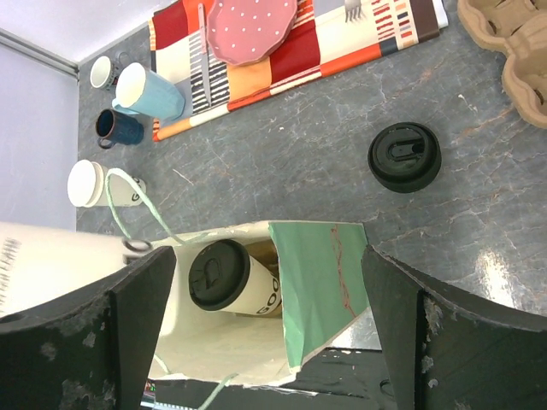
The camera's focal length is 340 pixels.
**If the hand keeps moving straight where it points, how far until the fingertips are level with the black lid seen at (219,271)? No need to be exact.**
12 centimeters

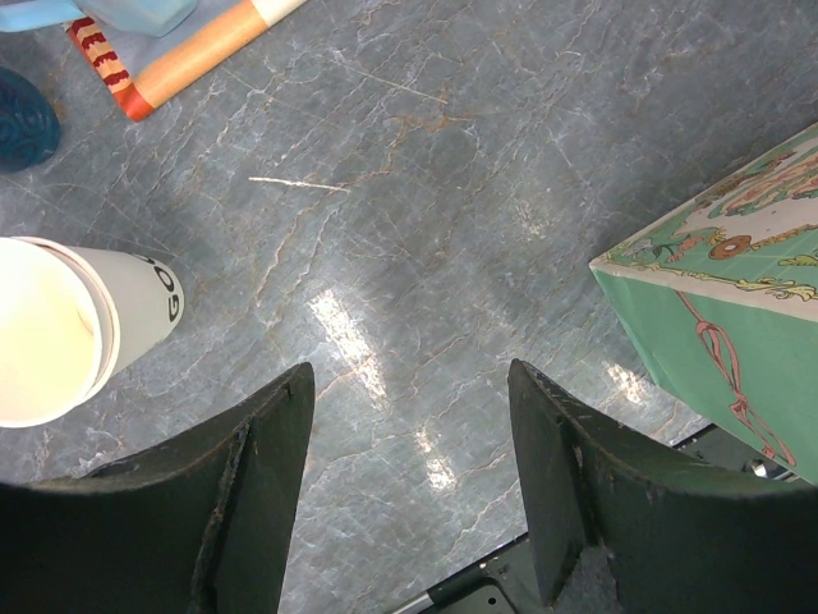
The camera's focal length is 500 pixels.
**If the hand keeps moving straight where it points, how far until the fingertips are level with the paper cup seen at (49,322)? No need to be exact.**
6 centimeters

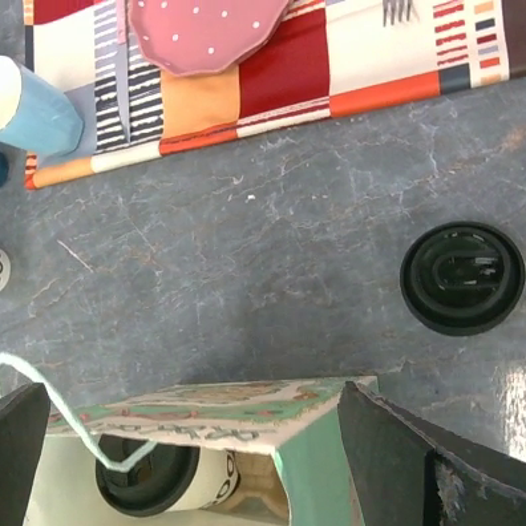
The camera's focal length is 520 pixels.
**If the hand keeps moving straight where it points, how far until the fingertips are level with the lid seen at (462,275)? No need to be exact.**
20 centimeters

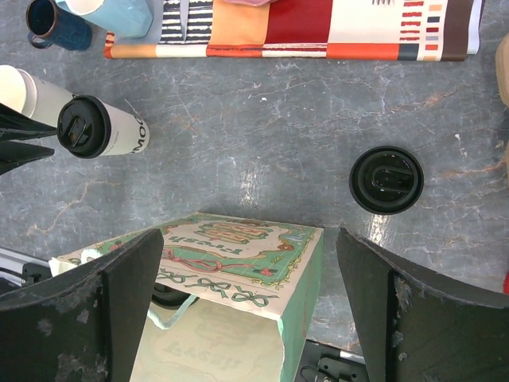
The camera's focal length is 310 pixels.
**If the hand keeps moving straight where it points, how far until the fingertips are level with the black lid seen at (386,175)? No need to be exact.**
19 centimeters

